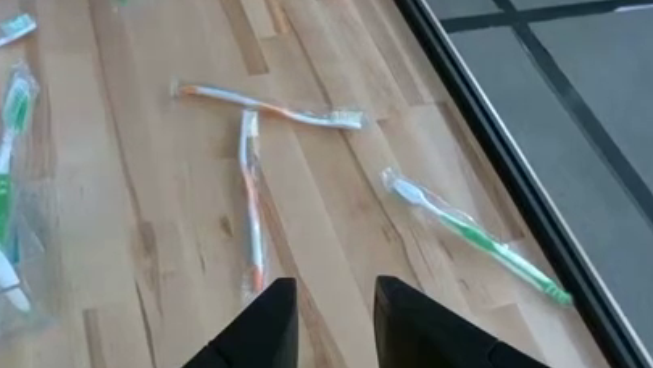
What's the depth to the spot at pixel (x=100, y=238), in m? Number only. 0.427
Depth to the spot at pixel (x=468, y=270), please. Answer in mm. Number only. 474
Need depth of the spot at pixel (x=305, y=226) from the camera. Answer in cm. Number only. 46.8
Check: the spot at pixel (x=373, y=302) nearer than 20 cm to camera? No
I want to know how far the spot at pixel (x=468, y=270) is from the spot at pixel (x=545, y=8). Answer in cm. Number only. 197.0
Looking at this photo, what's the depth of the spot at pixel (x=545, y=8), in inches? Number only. 84.4
